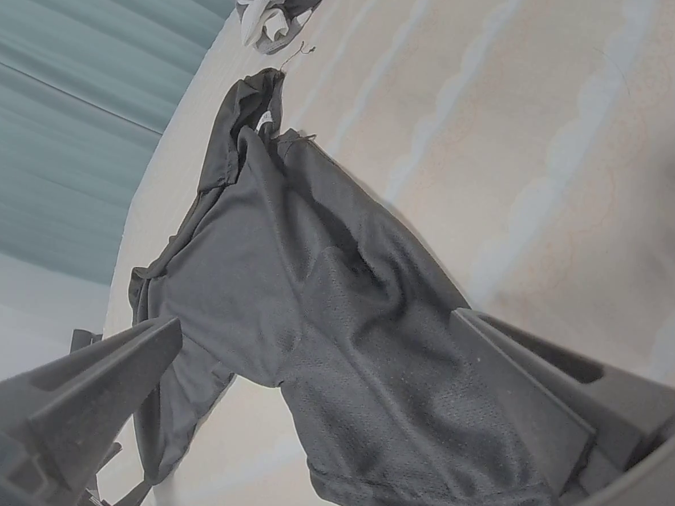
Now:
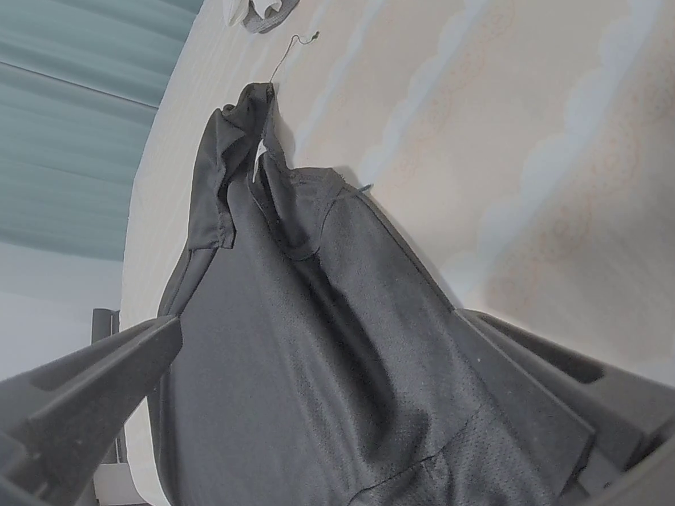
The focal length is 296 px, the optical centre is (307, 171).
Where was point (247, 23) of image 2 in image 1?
[259, 45]
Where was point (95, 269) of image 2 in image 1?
[80, 290]
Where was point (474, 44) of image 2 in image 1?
[414, 38]
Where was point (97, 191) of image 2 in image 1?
[92, 210]
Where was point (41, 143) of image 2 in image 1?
[43, 155]
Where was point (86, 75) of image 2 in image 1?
[96, 94]
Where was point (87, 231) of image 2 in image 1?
[76, 250]
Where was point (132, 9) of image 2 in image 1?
[146, 38]
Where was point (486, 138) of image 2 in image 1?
[418, 88]
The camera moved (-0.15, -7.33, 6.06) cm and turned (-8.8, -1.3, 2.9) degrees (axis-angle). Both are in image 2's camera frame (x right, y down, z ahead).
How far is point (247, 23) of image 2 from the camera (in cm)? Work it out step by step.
In image 1: (259, 45)
Lens distortion: too large to triangulate
Depth ~ 34.1 cm
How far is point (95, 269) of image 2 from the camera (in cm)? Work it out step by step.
In image 1: (80, 290)
Lens distortion: too large to triangulate
Depth ~ 219.0 cm
